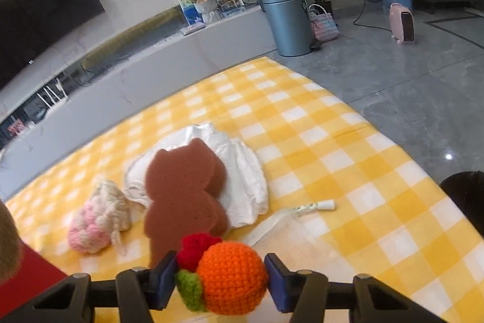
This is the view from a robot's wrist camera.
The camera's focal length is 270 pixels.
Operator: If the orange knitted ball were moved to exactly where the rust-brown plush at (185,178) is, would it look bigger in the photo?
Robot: No
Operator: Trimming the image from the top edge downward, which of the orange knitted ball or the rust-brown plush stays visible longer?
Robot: The orange knitted ball
